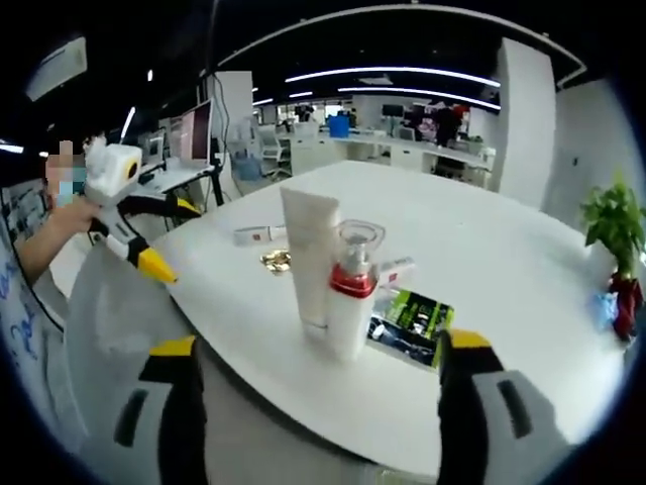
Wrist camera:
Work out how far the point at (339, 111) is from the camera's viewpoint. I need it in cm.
495.1 centimeters or so.
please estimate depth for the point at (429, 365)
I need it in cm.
It's roughly 20.1 centimeters from the lens.
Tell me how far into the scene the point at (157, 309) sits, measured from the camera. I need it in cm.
Roughly 28.1 centimeters.
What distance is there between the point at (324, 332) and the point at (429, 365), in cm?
13.9 centimeters or so.
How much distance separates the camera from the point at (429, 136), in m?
About 3.260 meters from the camera.
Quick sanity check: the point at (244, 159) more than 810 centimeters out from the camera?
no
